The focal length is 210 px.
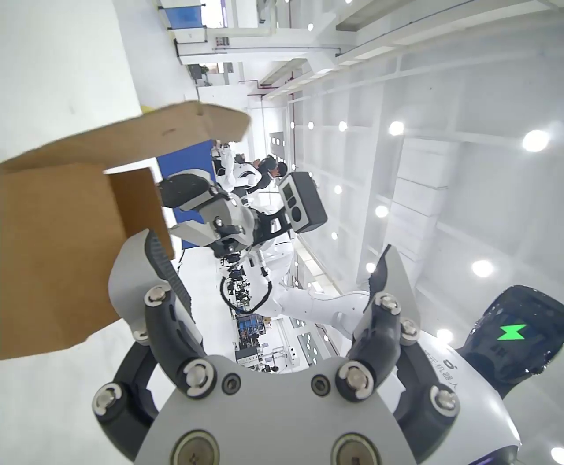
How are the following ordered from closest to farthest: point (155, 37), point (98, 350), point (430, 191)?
1. point (98, 350)
2. point (155, 37)
3. point (430, 191)

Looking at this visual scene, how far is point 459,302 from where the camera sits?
4428 mm

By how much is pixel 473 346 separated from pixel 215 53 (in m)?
6.847

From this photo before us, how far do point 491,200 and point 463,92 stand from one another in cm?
205.2

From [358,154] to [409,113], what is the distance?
1543 millimetres

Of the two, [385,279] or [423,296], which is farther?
[423,296]

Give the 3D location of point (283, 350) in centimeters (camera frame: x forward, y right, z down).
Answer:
(684.3, 28.0, 368.0)

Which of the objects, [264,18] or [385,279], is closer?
[385,279]

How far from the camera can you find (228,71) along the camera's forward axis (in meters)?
6.695

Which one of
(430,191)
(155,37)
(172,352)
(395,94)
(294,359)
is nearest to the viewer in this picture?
(172,352)

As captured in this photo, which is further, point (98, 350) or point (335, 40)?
point (335, 40)

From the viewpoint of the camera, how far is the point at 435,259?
4.793 meters

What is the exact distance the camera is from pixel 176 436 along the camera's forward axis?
0.045 metres

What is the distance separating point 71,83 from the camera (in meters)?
0.229

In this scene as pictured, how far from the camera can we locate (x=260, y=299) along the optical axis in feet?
1.134

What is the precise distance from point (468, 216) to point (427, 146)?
5.364 feet

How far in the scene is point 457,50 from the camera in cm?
337.4

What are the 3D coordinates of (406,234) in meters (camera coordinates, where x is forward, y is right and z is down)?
(5.030, 3.184, -0.076)

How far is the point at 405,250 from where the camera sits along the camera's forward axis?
5115 mm

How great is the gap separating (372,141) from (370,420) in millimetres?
6439

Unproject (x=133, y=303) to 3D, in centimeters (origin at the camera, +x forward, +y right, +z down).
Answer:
(7.6, -5.2, 2.4)

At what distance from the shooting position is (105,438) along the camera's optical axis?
0.598 ft

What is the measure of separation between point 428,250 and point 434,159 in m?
2.110
